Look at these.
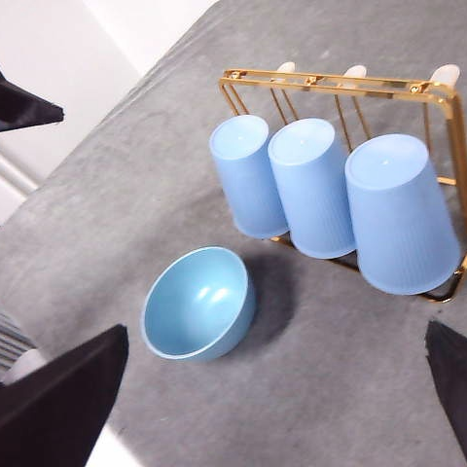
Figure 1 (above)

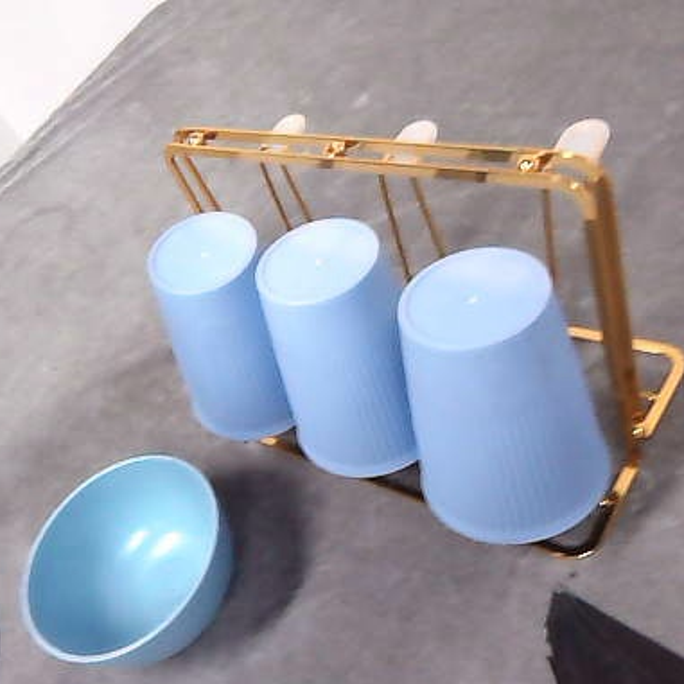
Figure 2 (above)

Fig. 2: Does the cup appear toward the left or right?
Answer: Right
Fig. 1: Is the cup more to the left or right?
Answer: Right
